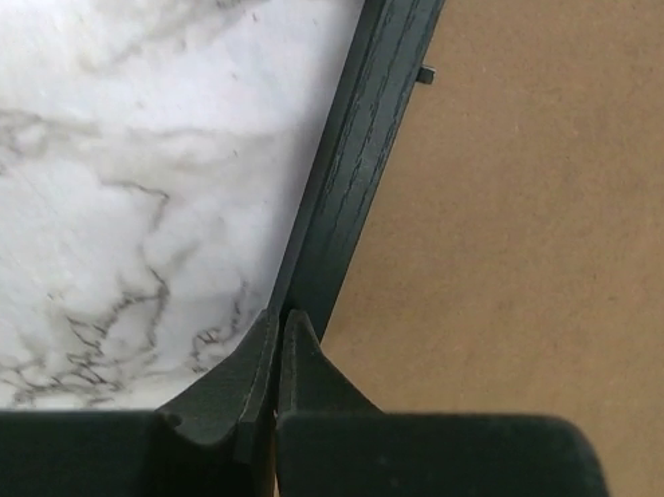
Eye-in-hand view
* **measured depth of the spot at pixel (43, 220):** 13.7 cm
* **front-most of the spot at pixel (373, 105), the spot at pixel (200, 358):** The spot at pixel (373, 105)
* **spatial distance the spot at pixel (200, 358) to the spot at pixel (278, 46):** 9.7 cm
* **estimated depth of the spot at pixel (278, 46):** 13.5 cm
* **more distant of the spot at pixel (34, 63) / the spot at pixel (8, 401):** The spot at pixel (8, 401)
